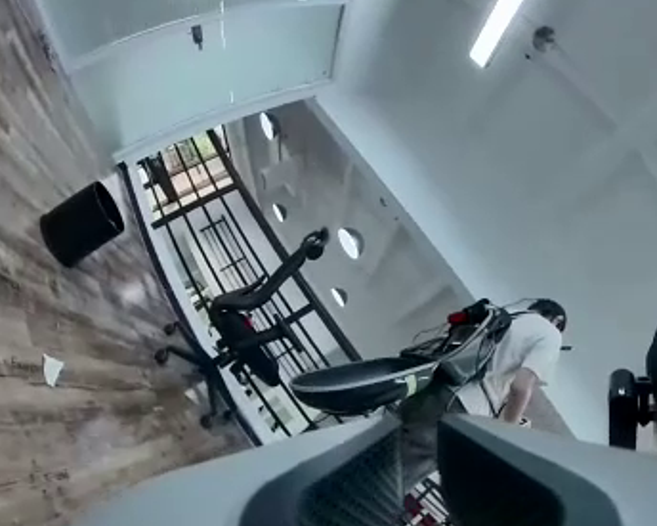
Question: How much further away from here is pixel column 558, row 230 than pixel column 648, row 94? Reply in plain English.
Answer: It's 4.4 feet deeper.

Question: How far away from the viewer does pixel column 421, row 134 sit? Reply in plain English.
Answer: Looks like 10.7 feet.

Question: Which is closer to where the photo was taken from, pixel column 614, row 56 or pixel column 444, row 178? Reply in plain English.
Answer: Pixel column 614, row 56, I think.

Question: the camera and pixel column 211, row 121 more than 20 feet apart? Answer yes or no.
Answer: no

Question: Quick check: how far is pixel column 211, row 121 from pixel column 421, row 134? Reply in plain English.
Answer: Approximately 7.7 feet.

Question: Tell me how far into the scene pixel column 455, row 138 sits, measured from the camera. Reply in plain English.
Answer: The depth is 10.4 feet.

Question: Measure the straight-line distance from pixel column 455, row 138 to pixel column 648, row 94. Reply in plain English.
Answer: They're about 7.1 feet apart.

